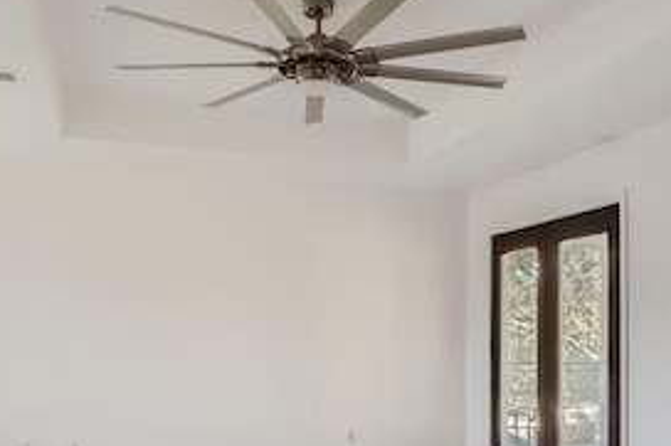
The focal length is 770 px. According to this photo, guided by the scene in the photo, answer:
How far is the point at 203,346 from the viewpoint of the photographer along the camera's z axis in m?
6.19

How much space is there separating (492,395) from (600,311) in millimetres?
1582

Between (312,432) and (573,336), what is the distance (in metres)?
2.33

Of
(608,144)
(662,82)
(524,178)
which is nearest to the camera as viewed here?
(662,82)

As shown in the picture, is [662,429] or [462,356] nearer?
[662,429]

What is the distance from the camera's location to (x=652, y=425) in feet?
14.7

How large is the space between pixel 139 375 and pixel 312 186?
6.88 ft

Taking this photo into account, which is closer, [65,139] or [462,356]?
[65,139]

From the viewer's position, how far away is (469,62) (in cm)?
463

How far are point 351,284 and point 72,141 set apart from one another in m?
2.50

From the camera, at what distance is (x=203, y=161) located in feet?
19.6

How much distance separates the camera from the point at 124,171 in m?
6.17

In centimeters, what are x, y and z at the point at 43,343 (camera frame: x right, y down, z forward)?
(-219, 93, 584)

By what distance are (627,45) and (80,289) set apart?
167 inches

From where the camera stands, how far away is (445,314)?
6875 mm

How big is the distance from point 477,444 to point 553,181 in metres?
2.42

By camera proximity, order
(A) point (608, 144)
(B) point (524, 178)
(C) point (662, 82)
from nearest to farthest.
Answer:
(C) point (662, 82) → (A) point (608, 144) → (B) point (524, 178)

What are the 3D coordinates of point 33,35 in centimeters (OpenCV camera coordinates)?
(-134, -81, 367)

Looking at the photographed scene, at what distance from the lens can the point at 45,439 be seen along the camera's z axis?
5.73 meters

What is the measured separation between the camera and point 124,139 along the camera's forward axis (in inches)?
213

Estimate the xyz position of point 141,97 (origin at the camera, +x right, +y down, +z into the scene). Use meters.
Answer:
(-1.28, -0.81, 5.40)

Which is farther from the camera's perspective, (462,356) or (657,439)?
(462,356)

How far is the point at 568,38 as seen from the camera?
13.3 feet
